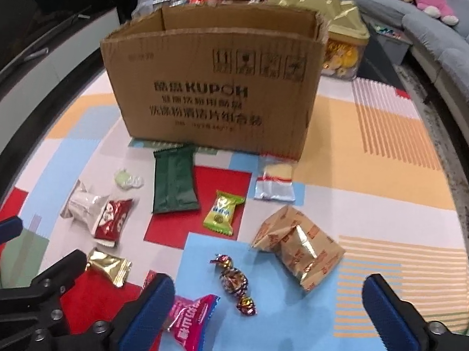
(1) Imagine someone sliding the yellow-green packet at (219, 218) over to the crinkled tan biscuit bag at (308, 252). Right or left, in the image?
A) left
B) right
Solution: B
(2) As seen in the frame, should the dark green packet at (175, 193) be carried up or down to reach the crinkled tan biscuit bag at (308, 252)?
A) up
B) down
Solution: B
(3) To get to the dark green packet at (175, 193) in this view, which way must the crinkled tan biscuit bag at (308, 252) slide, left or right?
A) right
B) left
Solution: B
(4) Can you confirm whether the crinkled tan biscuit bag at (308, 252) is wider than 6.5 cm?
A) No
B) Yes
Solution: A
